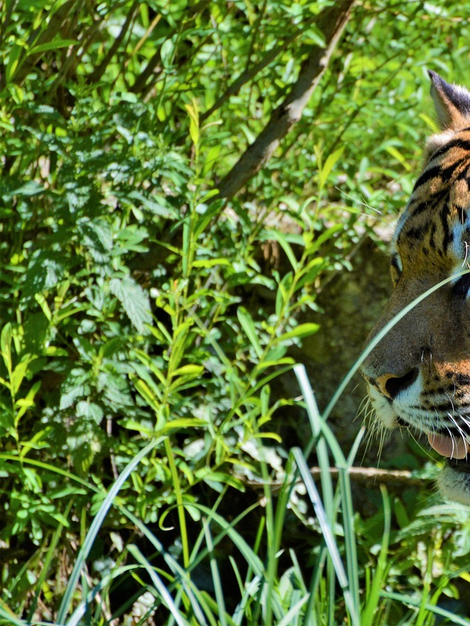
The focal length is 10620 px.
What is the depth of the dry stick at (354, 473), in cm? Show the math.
Endpoints: (244, 481), (429, 479)
Real size ≈ 19.8 cm
Apparent size = √((429 − 244)² + (481 − 479)²) = 185 px
Distance from the camera = focal length × real size / apparent size = 10620 × 19.8 / 185 = 1136.6 cm
